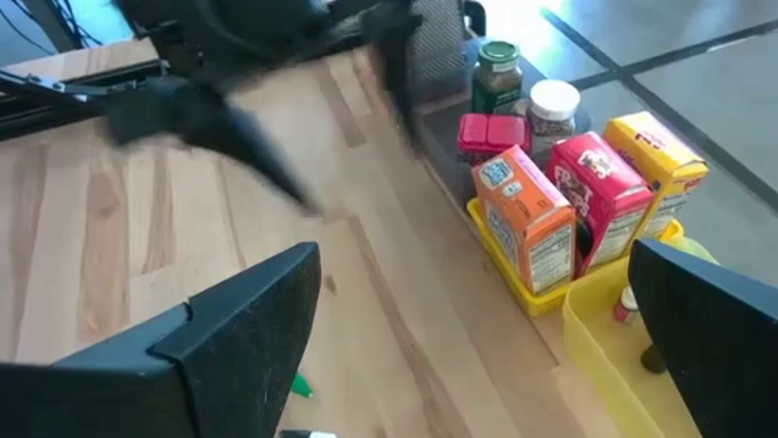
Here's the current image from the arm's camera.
Prompt: How far do the arm's fingertips sit from the orange packet @ (526,222)? Report lengths in centimetres. Number only.
Response: 20.1

Prompt: Sideways, where's the yellow packet @ (656,159) compared to the fingertips? Report lengths in centimetres.
Response: 14.7 to the right

Prompt: how much do we shift the wrist sideways to center the fingers on the red packet @ (595,200)
Report lengths in centimetres.
Response: 10.1 to the right

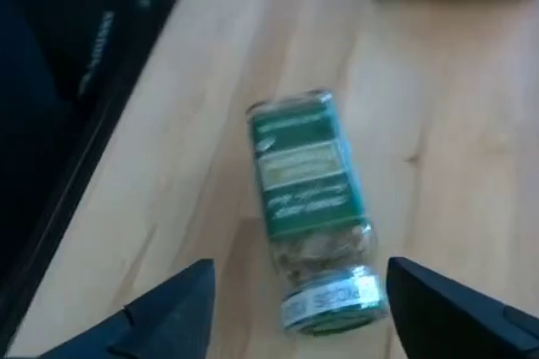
Prompt: How far do the arm's fingertips sit from the jar @ (313,211)? Report lengths in centimetres. Number only.
Response: 5.4

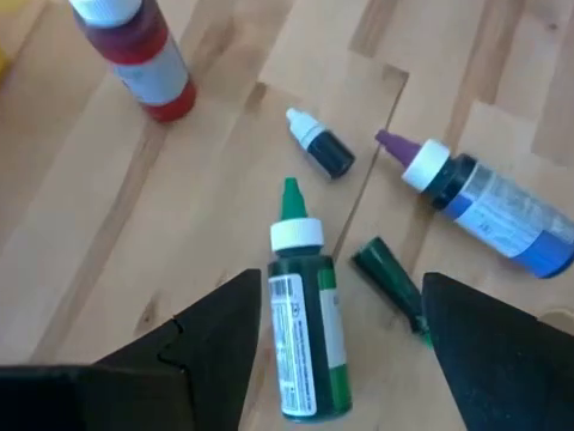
Prompt: How far do the arm's fingertips sit from the green bottle @ (305,323)? Report lengths in centimetres. Number only.
Response: 7.7

